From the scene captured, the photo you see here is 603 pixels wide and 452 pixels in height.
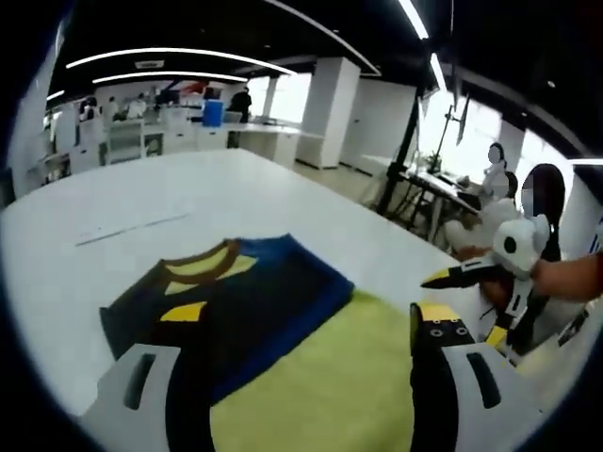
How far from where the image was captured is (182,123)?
5.297ft

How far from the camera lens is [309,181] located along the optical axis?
0.70 metres

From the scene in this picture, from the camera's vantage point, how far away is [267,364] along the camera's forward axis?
0.16 metres

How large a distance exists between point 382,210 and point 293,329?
2.144 feet

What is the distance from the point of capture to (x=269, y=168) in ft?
2.47

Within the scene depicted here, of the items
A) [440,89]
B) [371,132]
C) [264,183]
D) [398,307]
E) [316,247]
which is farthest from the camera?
[371,132]

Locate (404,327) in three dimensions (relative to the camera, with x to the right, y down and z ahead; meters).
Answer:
(0.132, 0.145, 0.228)

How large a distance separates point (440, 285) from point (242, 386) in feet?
0.93

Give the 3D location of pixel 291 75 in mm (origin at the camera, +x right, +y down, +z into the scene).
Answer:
(-508, -4118, 4487)

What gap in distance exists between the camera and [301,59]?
358.9 cm

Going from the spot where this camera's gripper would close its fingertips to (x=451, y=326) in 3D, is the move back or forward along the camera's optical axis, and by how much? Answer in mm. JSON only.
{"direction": "back", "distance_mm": 51}

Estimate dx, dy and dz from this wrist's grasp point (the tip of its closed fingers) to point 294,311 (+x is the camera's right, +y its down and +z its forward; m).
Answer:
(-0.016, 0.057, 0.103)

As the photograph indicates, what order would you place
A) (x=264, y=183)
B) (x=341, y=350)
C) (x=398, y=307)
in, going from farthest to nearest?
(x=264, y=183)
(x=398, y=307)
(x=341, y=350)

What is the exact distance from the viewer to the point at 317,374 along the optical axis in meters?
0.16

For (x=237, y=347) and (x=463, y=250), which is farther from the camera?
(x=463, y=250)

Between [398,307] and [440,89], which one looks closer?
[398,307]

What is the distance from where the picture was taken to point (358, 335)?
0.21 metres

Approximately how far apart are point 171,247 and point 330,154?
13.849ft

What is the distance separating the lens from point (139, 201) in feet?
1.14

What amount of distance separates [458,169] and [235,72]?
6.89 metres

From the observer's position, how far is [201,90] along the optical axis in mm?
4590

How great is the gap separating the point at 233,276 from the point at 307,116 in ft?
14.28

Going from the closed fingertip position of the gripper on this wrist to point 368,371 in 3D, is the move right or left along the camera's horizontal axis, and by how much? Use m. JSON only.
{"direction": "right", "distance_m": 0.068}

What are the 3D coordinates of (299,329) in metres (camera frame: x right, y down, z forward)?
(-0.012, 0.123, 0.207)

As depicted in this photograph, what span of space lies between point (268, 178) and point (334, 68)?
12.911ft

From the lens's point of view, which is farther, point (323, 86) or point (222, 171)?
point (323, 86)

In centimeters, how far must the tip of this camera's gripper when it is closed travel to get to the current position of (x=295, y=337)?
10.7
